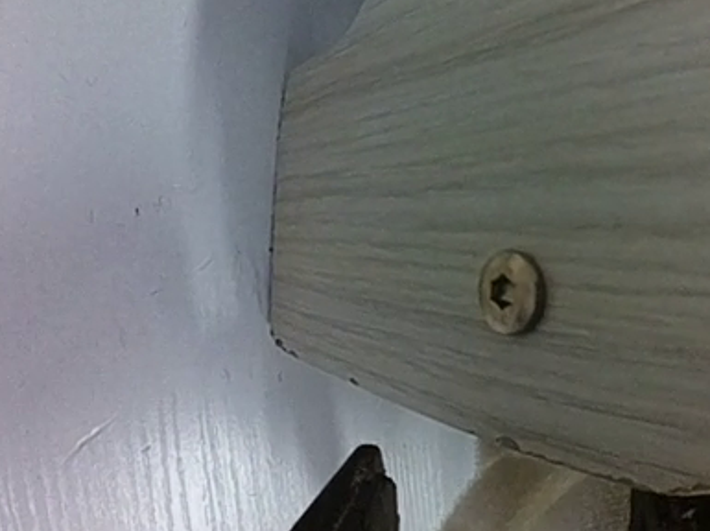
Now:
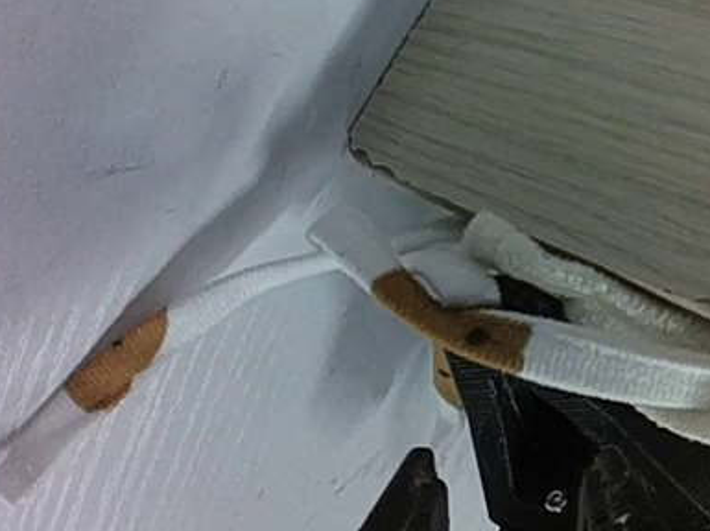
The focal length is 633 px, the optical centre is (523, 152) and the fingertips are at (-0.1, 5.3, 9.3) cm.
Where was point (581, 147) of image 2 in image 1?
[379, 287]
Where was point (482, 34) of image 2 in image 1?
[306, 189]
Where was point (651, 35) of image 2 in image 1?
[397, 127]
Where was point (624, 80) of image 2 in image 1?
[389, 193]
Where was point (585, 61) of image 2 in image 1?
[363, 186]
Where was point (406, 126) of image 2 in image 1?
[291, 306]
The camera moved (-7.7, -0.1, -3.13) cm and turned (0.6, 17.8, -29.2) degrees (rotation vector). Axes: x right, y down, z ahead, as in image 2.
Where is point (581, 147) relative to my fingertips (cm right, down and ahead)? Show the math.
Match in image 1: (379, 287)
Lens distortion: small
Without the rotation = (379, 287) rotated by (-0.6, -17.8, 29.2) degrees = (96, 159)
Disparity in x = 96 - 581 = -485 px
Pixels from centre = 96 - 523 = -427 px
Depth = (focal length * move right - pixels from centre * move ahead) / disparity = (633 * (-7.7) - (-427) * (-3.13)) / (-485) = (-4874.1 - 1336.51) / (-485) = -6210.61 / (-485) = 12.8 cm
Right of the camera = (x - centre x) * depth / focal length = (581 - 523) * 12.8 / 633 = 1.2 cm
Down from the camera = (y - centre y) * depth / focal length = (147 - 152) * 12.8 / 633 = -0.1 cm
From the fingertips = (right, down, depth) - fingertips = (1.2, -0.1, 12.8) - (-0.1, 5.3, 9.3) = (1.3, -5.4, 3.5) cm
Between the fingers? no
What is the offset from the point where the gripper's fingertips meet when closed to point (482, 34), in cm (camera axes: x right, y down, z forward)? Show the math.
Match in image 1: (306, 189)
Lens distortion: small
Without the rotation = (306, 189) rotated by (-0.6, -17.8, 29.2) degrees = (71, 17)
Disparity in x = 71 - 482 = -411 px
Pixels from centre = 71 - 523 = -452 px
Depth = (focal length * move right - pixels from centre * move ahead) / disparity = (633 * (-7.7) - (-452) * (-3.13)) / (-411) = (-4874.1 - 1414.76) / (-411) = -6288.86 / (-411) = 15.3 cm
Right of the camera = (x - centre x) * depth / focal length = (482 - 523) * 15.3 / 633 = -1.0 cm
Down from the camera = (y - centre y) * depth / focal length = (34 - 152) * 15.3 / 633 = -2.9 cm
From the fingertips = (right, down, depth) - fingertips = (-1.0, -2.9, 15.3) - (-0.1, 5.3, 9.3) = (-0.9, -8.2, 6.0) cm
Between the fingers? no
